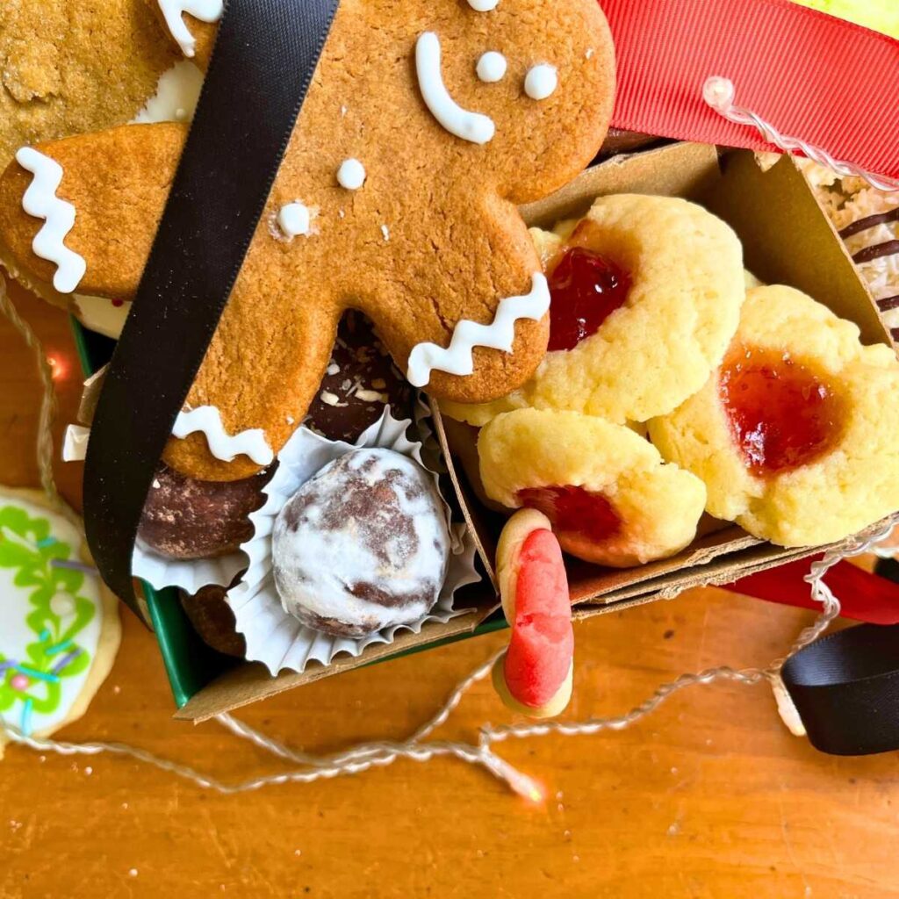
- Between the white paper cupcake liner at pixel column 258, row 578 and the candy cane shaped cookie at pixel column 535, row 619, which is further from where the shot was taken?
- The white paper cupcake liner is farther.
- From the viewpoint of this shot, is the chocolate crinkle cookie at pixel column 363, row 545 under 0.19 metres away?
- Nope
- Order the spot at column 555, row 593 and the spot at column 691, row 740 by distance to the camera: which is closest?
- It looks like the spot at column 555, row 593 is nearer.
